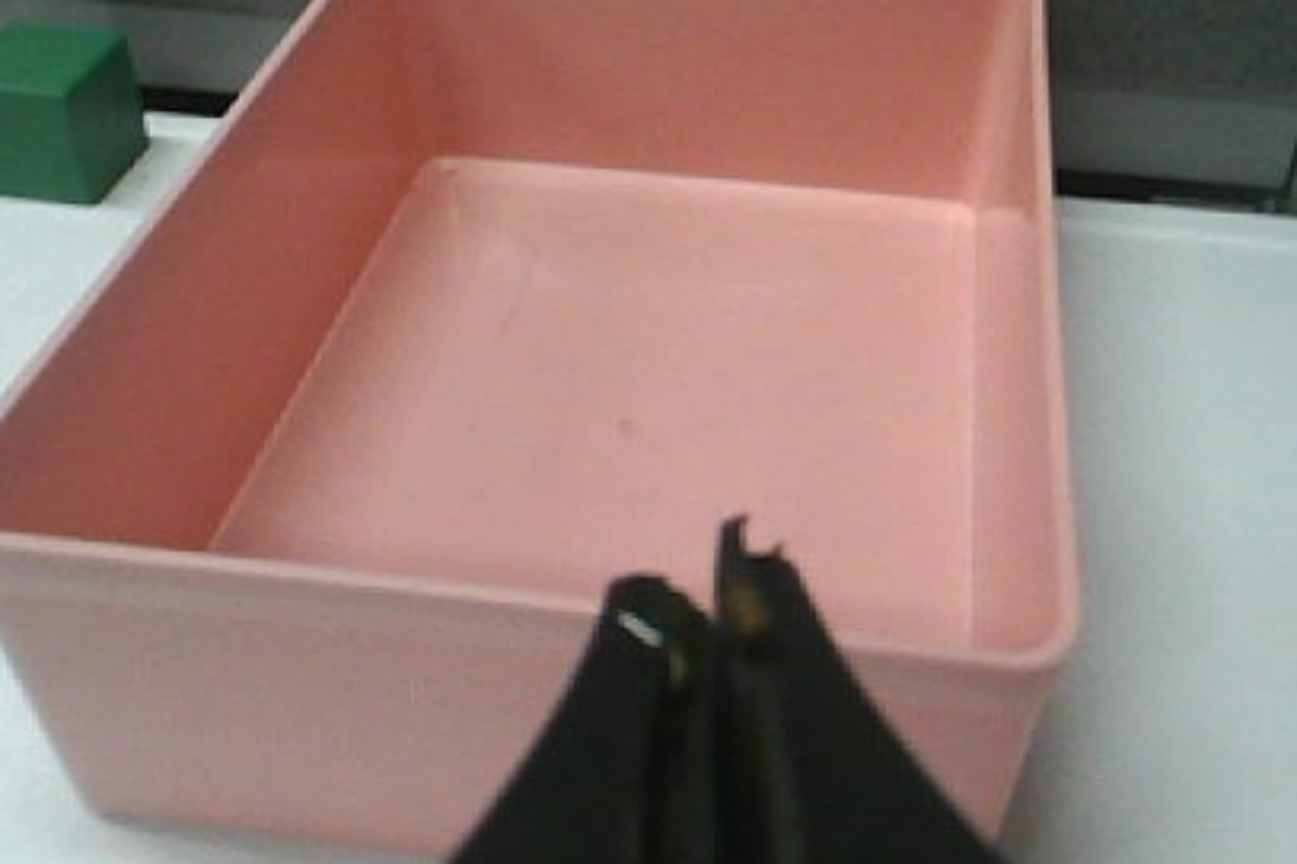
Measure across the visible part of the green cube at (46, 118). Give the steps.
Actual size: about 6.6 cm
Endpoints: (46, 27), (46, 199)
Size in the image = 199 - 27 = 172 px
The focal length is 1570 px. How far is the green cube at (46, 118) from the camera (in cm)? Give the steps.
Depth = focal length * actual size / size in the image = 1570 * 6.6 / 172 = 60.2 cm
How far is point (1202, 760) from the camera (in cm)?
40.3
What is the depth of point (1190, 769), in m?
0.400
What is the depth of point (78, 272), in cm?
56.7
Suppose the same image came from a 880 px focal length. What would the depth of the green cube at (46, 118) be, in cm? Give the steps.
Depth = focal length * actual size / size in the image = 880 * 6.6 / 172 = 33.8 cm
